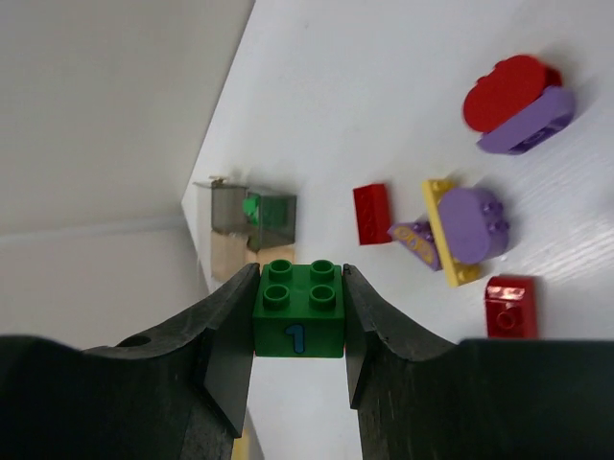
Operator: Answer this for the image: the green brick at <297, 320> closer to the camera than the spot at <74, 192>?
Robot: yep
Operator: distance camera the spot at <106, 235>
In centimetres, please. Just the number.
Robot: 87.6
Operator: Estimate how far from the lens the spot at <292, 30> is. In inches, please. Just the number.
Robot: 20.4
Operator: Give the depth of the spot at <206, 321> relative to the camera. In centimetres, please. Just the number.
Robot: 8.9
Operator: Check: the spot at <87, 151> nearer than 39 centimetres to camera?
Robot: nope
